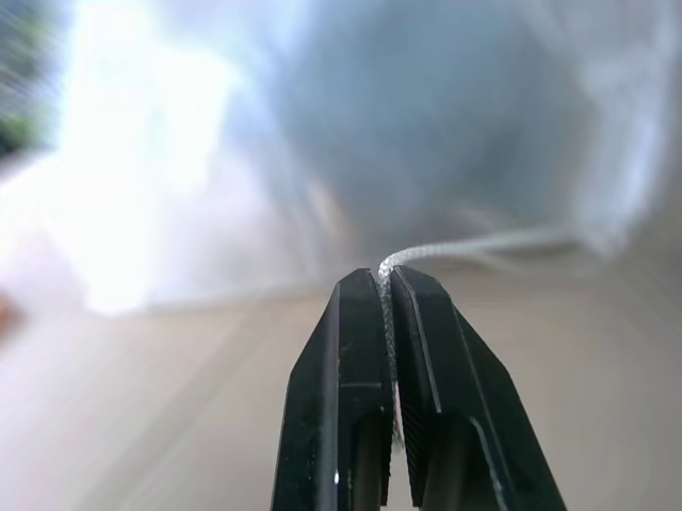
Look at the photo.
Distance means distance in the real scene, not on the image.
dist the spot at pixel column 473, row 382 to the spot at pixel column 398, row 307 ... 0.02 meters.
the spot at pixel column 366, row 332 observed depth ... 0.07 meters.
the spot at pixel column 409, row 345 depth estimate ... 0.07 meters.
